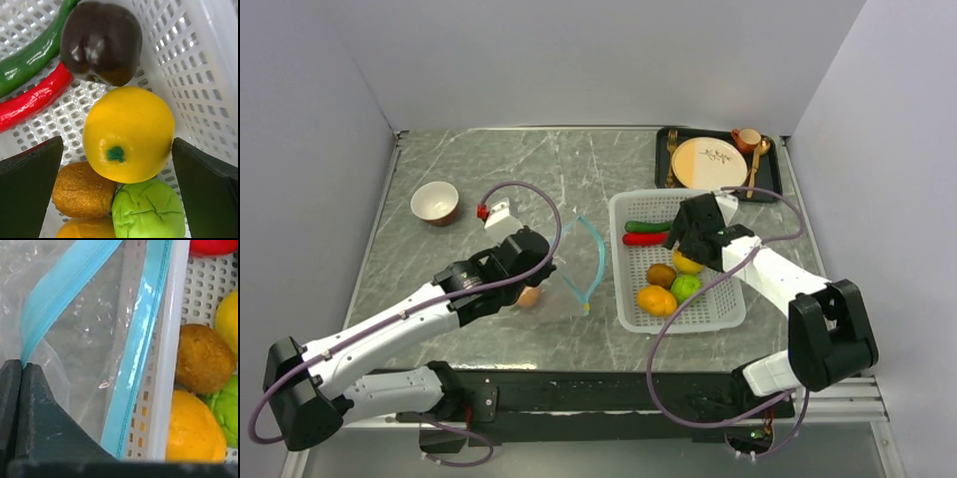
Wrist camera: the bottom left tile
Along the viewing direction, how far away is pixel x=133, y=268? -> 38 centimeters
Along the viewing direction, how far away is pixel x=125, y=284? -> 39 centimeters
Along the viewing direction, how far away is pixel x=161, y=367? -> 29 centimeters
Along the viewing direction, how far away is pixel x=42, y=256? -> 34 centimeters
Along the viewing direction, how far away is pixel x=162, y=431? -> 29 centimeters
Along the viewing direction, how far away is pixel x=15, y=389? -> 11 centimeters
